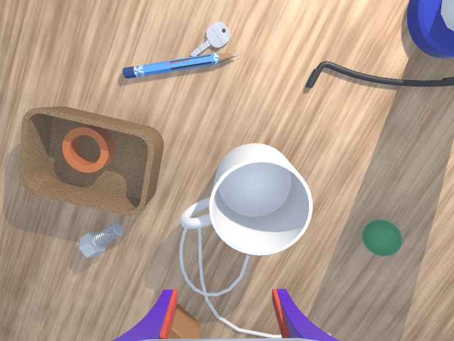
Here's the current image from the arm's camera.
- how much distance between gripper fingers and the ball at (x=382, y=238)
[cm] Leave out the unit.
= 23.1
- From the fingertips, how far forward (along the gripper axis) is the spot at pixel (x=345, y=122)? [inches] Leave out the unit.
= 7.4
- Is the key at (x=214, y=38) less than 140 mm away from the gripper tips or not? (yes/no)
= No
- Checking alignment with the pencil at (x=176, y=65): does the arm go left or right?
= left
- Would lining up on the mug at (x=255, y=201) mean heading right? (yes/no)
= Yes
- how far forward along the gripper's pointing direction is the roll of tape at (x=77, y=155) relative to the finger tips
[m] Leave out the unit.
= 0.187
